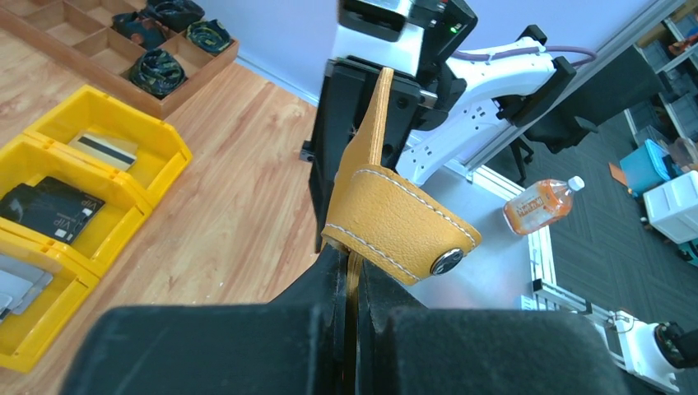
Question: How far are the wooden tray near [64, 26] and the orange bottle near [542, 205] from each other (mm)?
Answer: 1071 mm

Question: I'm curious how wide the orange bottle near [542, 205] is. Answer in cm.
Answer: 10.1 cm

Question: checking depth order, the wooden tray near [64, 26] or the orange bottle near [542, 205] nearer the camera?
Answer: The wooden tray

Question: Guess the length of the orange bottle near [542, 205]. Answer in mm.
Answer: 200 mm

